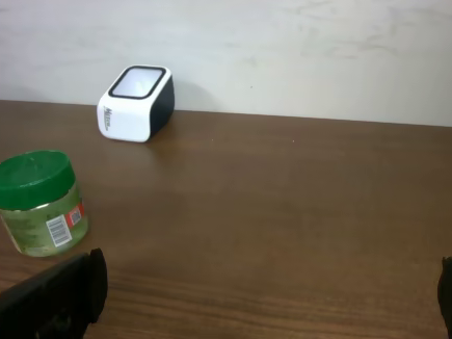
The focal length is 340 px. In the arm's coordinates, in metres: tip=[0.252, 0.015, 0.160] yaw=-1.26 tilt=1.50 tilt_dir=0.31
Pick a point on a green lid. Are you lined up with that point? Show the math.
Green lid: at (30, 181)
Where the gripper would land if lowered straight down: below the image
Error right in the image ≈ -0.203 m
Error up in the image ≈ 0.173 m
Image right, in the arm's axes = (cos(yaw), sin(yaw)) = (cos(-1.26), sin(-1.26)) = (0.306, -0.952)
Image up, in the arm's axes = (-sin(yaw), cos(yaw)) = (0.952, 0.306)
Move = error right × image right + error up × image up = -0.203 × (0.306, -0.952) + 0.173 × (0.952, 0.306) = (0.103, 0.246) m
Target = tip + move = (0.252, 0.015) + (0.103, 0.246) = (0.355, 0.261) m
Length of the move = √(0.103² + 0.246²) = 0.267 m
Lined up (within 0.02 m)? 0.267 ≥ 0.02, so no
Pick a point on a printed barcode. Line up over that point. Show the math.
Printed barcode: at (57, 228)
Where the gripper would land if lowered straight down: below the image
Error right in the image ≈ -0.192 m
Error up in the image ≈ 0.171 m
Image right, in the arm's axes = (cos(yaw), sin(yaw)) = (cos(-1.26), sin(-1.26)) = (0.306, -0.952)
Image up, in the arm's axes = (-sin(yaw), cos(yaw)) = (0.952, 0.306)
Move = error right × image right + error up × image up = -0.192 × (0.306, -0.952) + 0.171 × (0.952, 0.306) = (0.104, 0.235) m
Target = tip + move = (0.252, 0.015) + (0.104, 0.235) = (0.356, 0.250) m
Length of the move = √(0.104² + 0.235²) = 0.257 m
Lined up already (within 0.02 m)? 0.257 ≥ 0.02, so no
